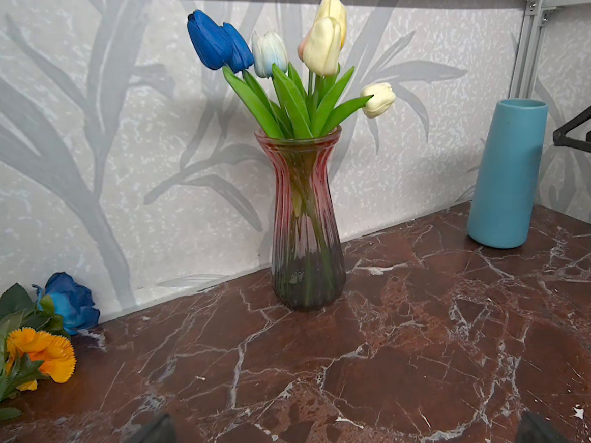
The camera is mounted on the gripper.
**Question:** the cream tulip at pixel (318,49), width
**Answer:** 35 mm

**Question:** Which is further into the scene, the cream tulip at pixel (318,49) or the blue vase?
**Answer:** the blue vase

